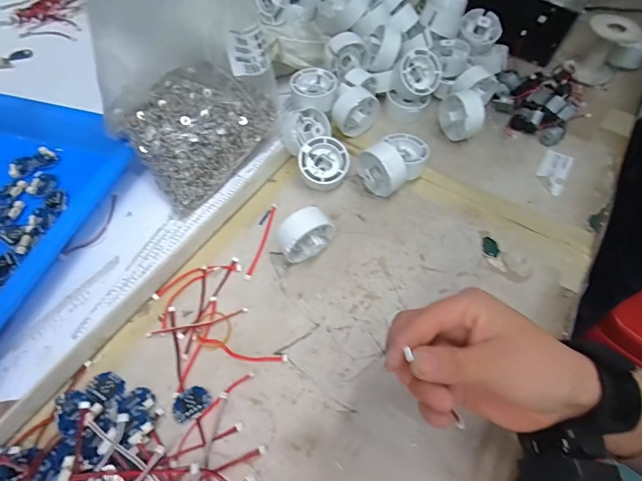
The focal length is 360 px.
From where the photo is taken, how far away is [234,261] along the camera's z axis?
357mm

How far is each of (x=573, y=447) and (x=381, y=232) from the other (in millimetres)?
231

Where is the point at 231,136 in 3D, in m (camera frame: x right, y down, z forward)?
(-0.086, -0.101, 0.349)

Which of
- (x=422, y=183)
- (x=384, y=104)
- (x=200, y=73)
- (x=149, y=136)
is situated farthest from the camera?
(x=384, y=104)

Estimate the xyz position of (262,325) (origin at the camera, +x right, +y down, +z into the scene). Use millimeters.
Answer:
(-53, 77, 327)

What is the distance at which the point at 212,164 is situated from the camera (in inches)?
13.67

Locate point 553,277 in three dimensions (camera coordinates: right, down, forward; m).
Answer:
(0.225, 0.036, 0.348)

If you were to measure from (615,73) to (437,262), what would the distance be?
44.5 cm

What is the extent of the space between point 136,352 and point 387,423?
21.9 cm

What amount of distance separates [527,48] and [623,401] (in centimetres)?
53.9

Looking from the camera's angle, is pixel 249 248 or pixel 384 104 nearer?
pixel 249 248

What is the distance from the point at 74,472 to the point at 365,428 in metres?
0.207

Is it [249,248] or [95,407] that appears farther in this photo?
[249,248]

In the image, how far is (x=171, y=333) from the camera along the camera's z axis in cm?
31.9

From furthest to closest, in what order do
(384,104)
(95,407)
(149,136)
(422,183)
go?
(384,104), (422,183), (149,136), (95,407)

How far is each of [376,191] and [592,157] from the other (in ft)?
0.883

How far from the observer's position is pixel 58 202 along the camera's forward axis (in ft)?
1.157

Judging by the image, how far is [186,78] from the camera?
36.3 cm

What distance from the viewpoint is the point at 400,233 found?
38.1 centimetres

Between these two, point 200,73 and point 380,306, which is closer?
point 380,306

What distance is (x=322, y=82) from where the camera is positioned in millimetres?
436

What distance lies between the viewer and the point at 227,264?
0.355 meters

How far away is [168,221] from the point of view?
35.3cm
